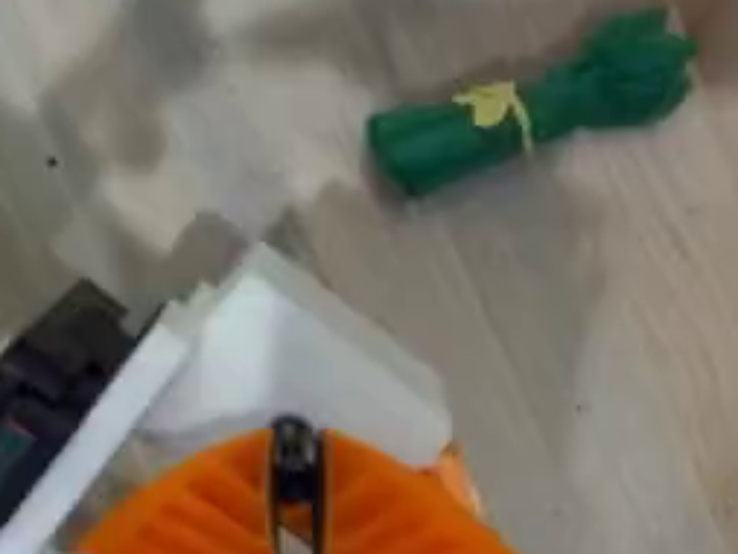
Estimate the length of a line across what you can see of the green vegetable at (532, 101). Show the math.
Physical size ≈ 10.3 cm
Edge pixels: (372, 155), (695, 48)
Apparent size = sqrt((695 - 372)^2 + (155 - 48)^2) = 340 px
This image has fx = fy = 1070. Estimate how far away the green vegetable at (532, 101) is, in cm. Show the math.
Depth = focal length * physical size / apparent size = 1070 * 10.3 / 340 = 32.4 cm
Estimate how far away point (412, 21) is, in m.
0.350
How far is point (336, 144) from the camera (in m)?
0.365
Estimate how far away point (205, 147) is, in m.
0.370
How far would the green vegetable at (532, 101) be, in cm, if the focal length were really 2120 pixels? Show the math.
Depth = focal length * physical size / apparent size = 2120 * 10.3 / 340 = 64.2 cm
